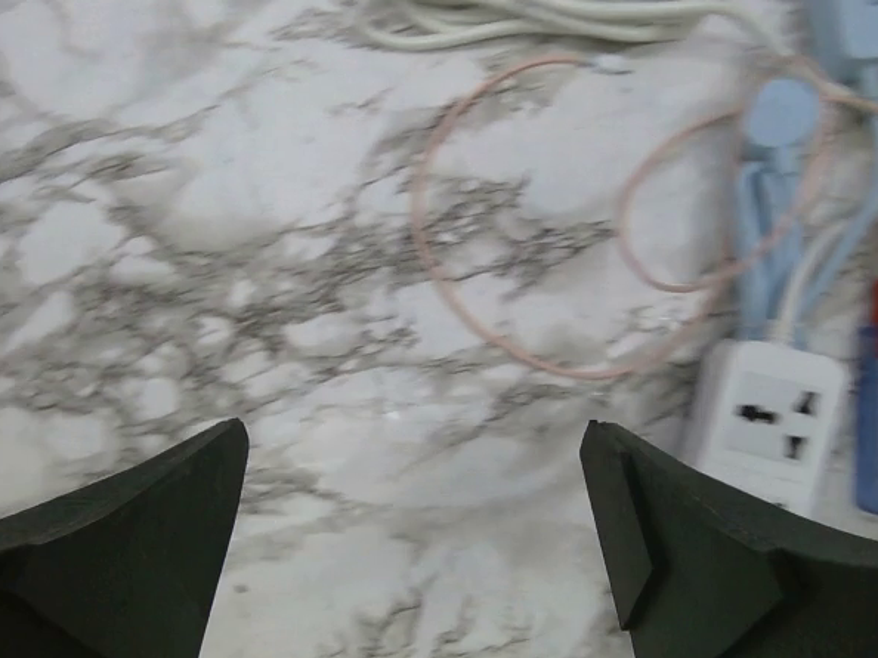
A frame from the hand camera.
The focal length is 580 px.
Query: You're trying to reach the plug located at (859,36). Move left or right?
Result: right
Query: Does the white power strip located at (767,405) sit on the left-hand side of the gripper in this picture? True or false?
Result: false
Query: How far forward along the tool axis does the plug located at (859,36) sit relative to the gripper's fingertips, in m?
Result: 0.239 m
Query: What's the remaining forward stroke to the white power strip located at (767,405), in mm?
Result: 62 mm
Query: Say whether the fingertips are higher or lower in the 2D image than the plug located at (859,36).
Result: lower
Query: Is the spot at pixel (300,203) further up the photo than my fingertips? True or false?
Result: true
